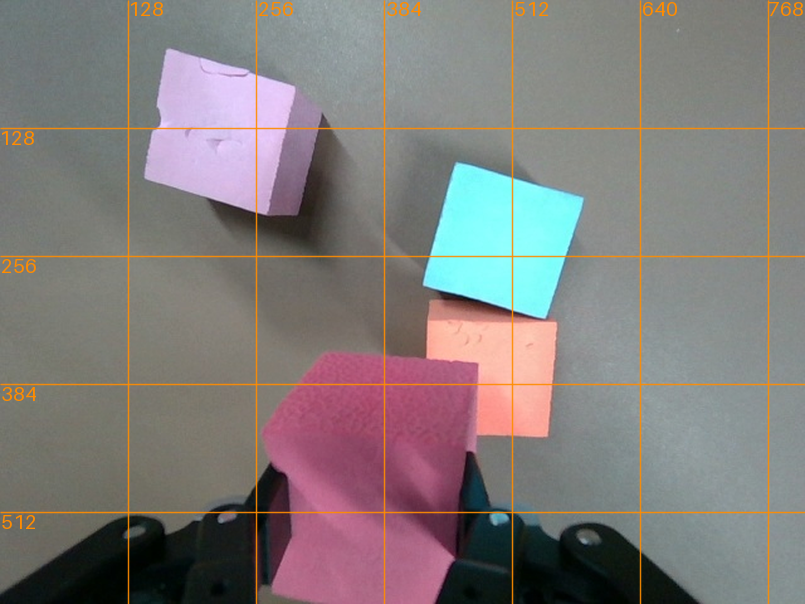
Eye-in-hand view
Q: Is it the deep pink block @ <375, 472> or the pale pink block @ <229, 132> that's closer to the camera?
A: deep pink block
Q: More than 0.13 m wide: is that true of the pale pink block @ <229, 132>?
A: No.
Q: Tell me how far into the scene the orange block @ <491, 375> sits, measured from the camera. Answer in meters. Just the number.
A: 0.239
